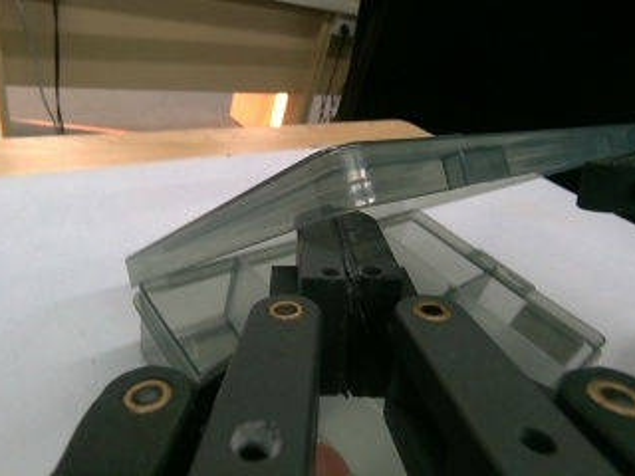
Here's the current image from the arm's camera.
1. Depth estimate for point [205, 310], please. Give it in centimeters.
It's about 20.7 centimeters away.
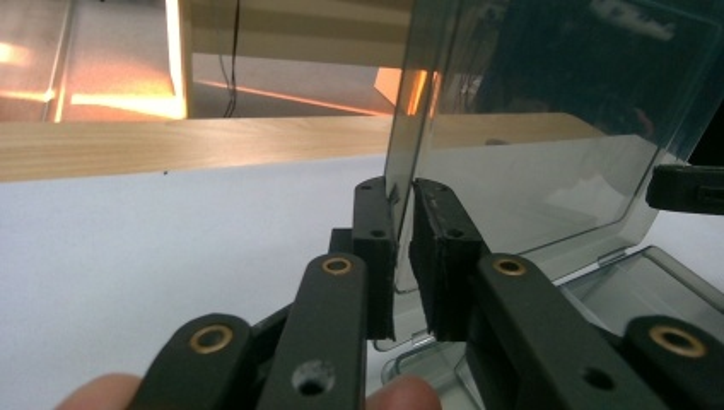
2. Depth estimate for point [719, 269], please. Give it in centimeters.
It's about 29.9 centimeters away.
